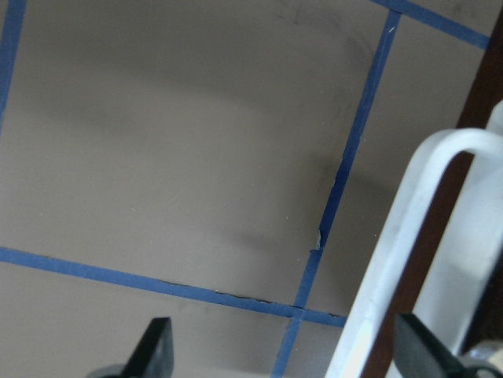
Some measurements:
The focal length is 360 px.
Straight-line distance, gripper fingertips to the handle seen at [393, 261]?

Looks like 58 millimetres.

